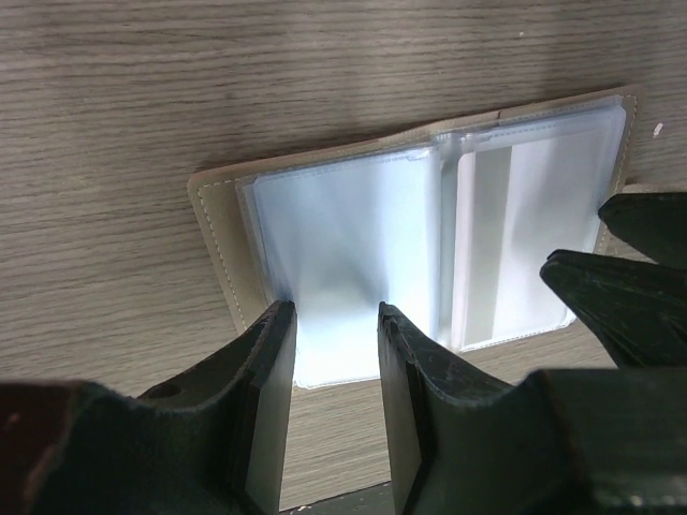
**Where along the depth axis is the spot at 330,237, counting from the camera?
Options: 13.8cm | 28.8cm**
13.8cm

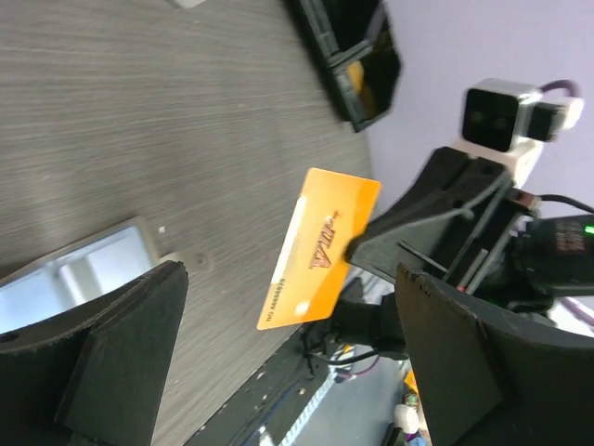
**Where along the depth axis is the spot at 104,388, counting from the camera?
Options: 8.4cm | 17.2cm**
8.4cm

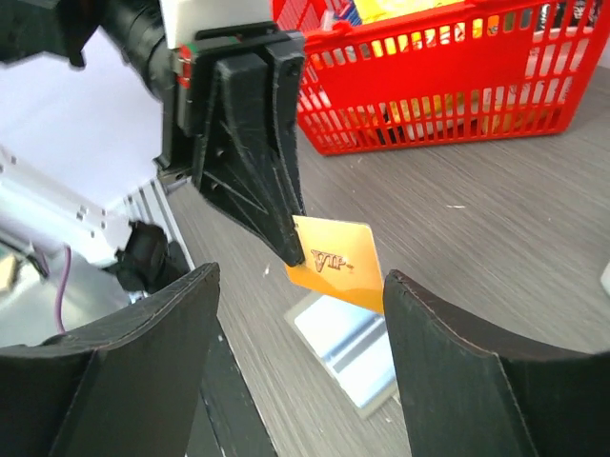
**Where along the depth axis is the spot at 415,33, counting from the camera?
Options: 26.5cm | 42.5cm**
42.5cm

